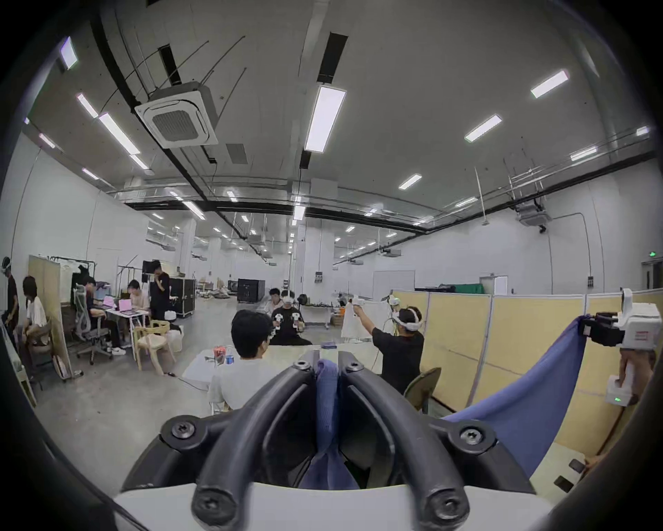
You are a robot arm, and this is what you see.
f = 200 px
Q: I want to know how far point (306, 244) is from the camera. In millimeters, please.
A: 6561 millimeters
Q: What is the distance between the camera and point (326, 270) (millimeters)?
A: 6617 millimeters
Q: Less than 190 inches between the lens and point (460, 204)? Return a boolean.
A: false
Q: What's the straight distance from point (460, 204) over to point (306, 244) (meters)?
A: 6.774 meters
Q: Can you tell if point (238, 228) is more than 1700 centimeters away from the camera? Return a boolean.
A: false
